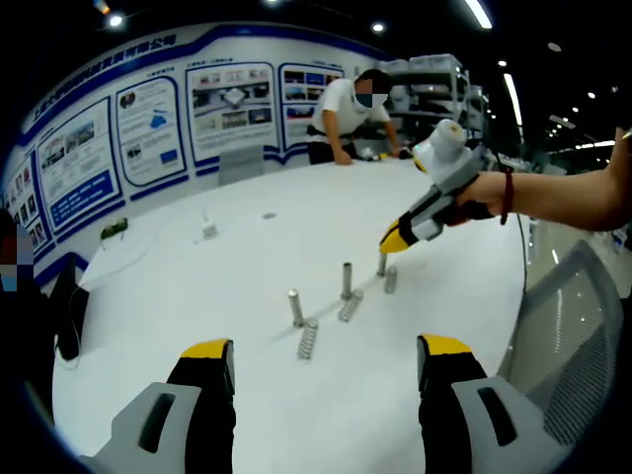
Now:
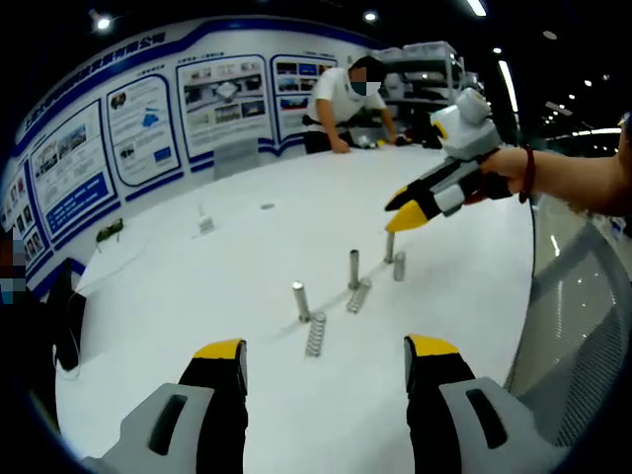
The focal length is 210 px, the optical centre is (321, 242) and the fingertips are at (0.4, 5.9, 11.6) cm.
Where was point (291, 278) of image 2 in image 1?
[288, 286]
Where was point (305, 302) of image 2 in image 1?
[299, 309]
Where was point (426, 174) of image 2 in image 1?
[414, 205]
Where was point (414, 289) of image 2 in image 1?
[404, 301]
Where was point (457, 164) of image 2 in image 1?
[438, 195]
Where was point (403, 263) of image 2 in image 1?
[395, 276]
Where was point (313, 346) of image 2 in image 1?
[305, 349]
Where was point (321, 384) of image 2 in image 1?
[311, 385]
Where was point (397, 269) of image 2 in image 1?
[389, 282]
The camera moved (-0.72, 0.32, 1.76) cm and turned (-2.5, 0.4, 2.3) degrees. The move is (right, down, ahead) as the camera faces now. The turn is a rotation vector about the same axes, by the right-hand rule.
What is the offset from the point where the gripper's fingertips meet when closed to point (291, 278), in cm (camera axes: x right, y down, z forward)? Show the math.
Match in image 1: (288, 286)
Lens distortion: small
Corrected for the turn = (288, 286) rotated by (2.5, -0.4, -2.3) degrees = (288, 278)
Shift in x = 288 − 291 = -3 px, too small to triangulate
Depth ≈ 30.6 cm
Right of the camera ≈ -4.4 cm
Down from the camera ≈ 5.5 cm
From the fingertips = (right, down, depth) − fingertips = (-4.4, 5.5, 30.6) − (0.4, 5.9, 11.6) = (-4.8, -0.4, 19.0) cm
Would closing now pinch that exact spot? no
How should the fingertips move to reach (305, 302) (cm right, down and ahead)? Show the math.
Match in image 1: (299, 309)
Lens distortion: small
Corrected for the turn = (299, 309) rotated by (2.5, -0.4, -2.3) degrees = (300, 300)
Shift in x = 300 − 305 = -5 px, too small to triangulate
Depth ≈ 22.2 cm
Right of the camera ≈ -1.7 cm
Down from the camera ≈ 6.6 cm
From the fingertips = (right, down, depth) − fingertips = (-1.7, 6.6, 22.2) − (0.4, 5.9, 11.6) = (-2.1, 0.7, 10.6) cm
Would closing now pinch that exact spot? no
